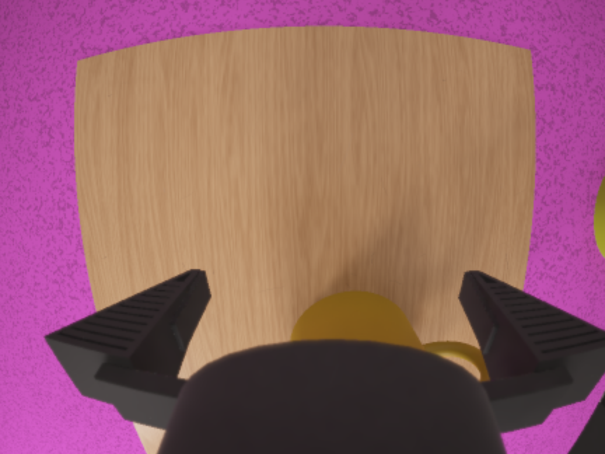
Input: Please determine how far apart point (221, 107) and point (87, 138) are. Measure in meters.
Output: Roughly 0.099 meters
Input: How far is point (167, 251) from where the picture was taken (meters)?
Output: Roughly 0.200 meters
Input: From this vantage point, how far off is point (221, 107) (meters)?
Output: Roughly 0.181 meters
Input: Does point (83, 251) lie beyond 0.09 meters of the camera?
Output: Yes
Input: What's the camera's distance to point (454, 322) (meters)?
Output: Roughly 0.204 meters
